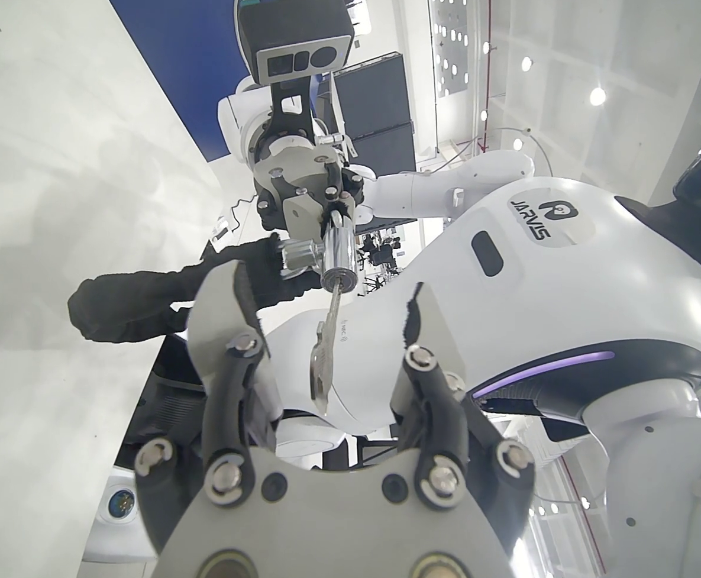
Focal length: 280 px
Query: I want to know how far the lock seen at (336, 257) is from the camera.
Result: Relative to the camera, the lock seen at (336, 257) sits at a depth of 143 mm.
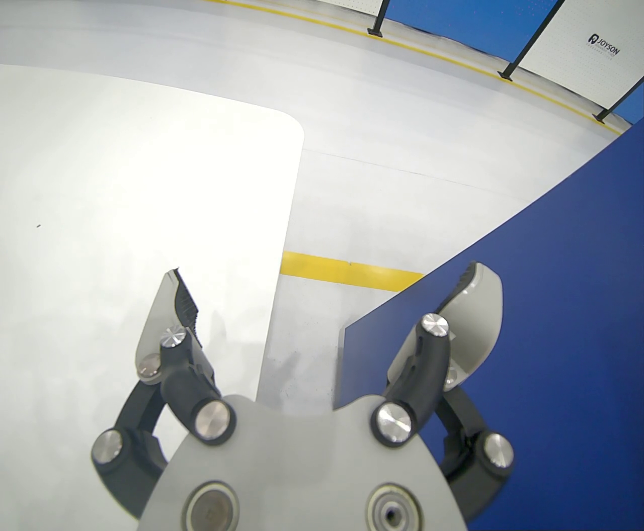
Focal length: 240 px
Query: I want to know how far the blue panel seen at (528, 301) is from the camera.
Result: Relative to the camera, the blue panel seen at (528, 301) sits at a depth of 199 mm.
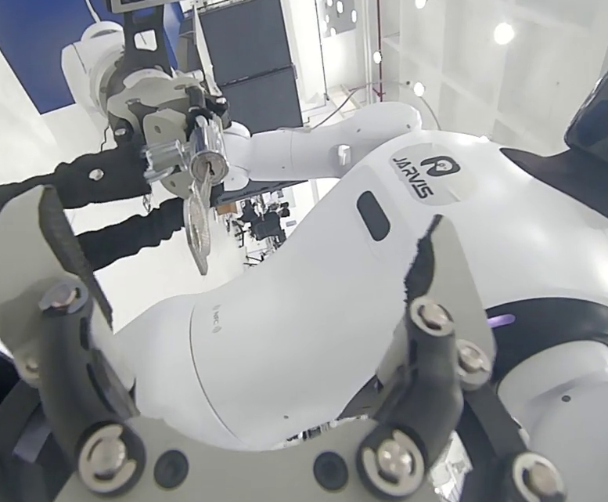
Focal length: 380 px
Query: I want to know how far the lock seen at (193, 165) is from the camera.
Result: Relative to the camera, the lock seen at (193, 165) sits at a depth of 171 mm.
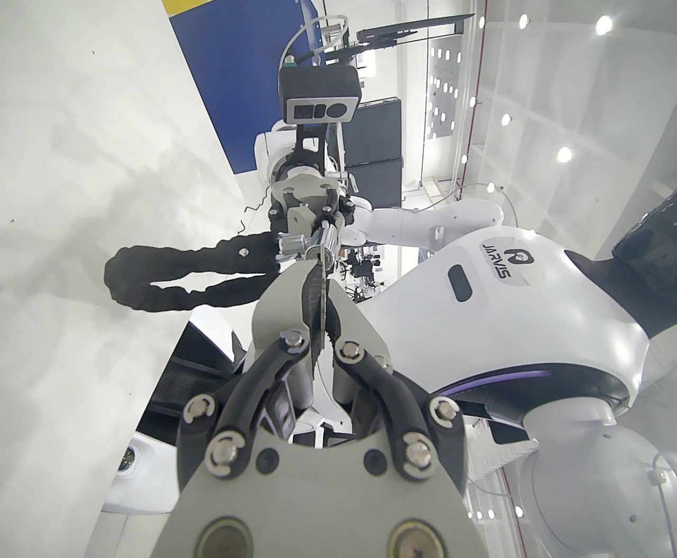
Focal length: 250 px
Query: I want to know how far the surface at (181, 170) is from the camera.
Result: Relative to the camera, the surface at (181, 170) sits at a depth of 419 mm.
